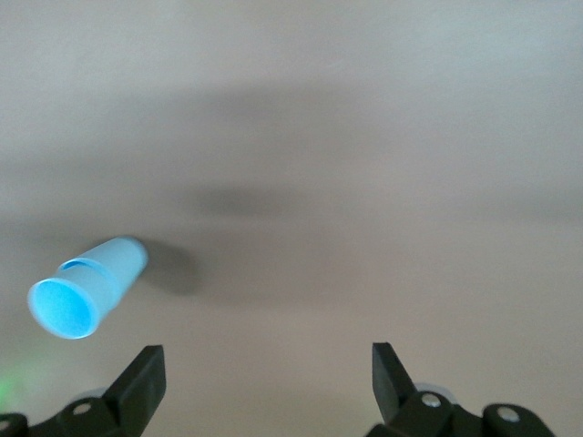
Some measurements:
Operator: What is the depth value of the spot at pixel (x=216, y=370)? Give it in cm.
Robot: ~55.1 cm
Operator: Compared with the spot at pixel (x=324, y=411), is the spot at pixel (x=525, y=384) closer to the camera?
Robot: Yes
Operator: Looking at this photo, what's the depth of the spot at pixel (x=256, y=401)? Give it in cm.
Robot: ~56.3 cm
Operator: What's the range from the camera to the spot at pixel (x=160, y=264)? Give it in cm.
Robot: ~49.1 cm
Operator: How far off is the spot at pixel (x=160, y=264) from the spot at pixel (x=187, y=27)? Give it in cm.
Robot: ~30.1 cm
